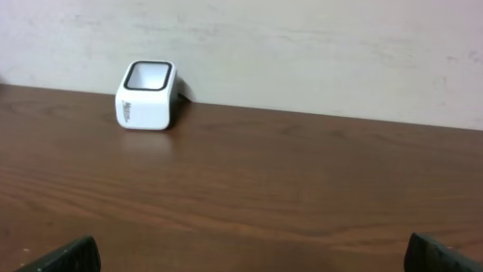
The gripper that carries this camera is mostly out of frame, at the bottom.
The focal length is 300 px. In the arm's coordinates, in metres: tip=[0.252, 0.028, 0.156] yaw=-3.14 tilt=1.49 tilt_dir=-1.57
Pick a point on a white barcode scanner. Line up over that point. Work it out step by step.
White barcode scanner: at (146, 93)
Where the gripper would land: below the picture
Offset right in the picture ~ -0.164 m
Offset up in the picture ~ 0.399 m
Picture right, in the arm's axes = (cos(yaw), sin(yaw)) = (cos(-3.14), sin(-3.14)) = (-1.000, -0.002)
Picture up, in the arm's axes = (-sin(yaw), cos(yaw)) = (0.002, -1.000)
Move = offset right * picture right + offset up * picture up = -0.164 * (-1.000, -0.002) + 0.399 * (0.002, -1.000) = (0.165, -0.399) m
New position = tip + move = (0.252, 0.028) + (0.165, -0.399) = (0.417, -0.371) m
Distance to move = sqrt(0.165**2 + (-0.399)**2) = 0.432 m
Lined up before the move (within 0.02 m)? 0.432 >= 0.02, so no
